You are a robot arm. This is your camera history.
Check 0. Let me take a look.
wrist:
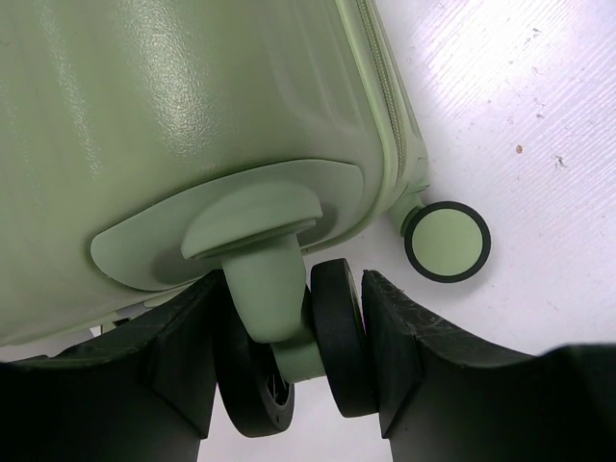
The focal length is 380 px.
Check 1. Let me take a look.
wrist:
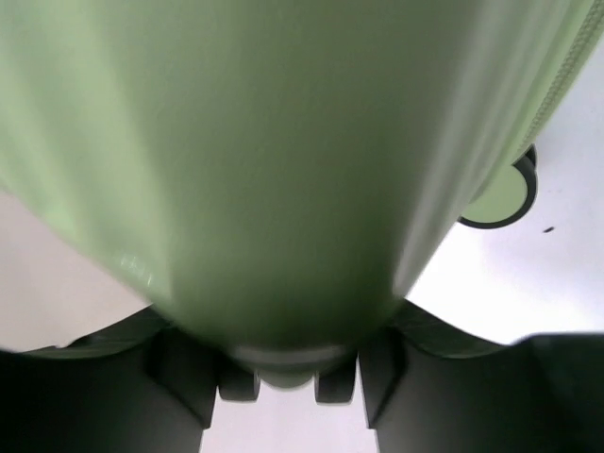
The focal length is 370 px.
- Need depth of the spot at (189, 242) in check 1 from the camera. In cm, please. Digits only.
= 7.4
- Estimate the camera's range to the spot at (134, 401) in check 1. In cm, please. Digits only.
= 6.7
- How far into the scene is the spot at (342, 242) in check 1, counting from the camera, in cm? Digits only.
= 7.4
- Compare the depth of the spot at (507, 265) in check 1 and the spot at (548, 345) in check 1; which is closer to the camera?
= spot at (548, 345) in check 1
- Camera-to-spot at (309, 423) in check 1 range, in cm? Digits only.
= 38.7
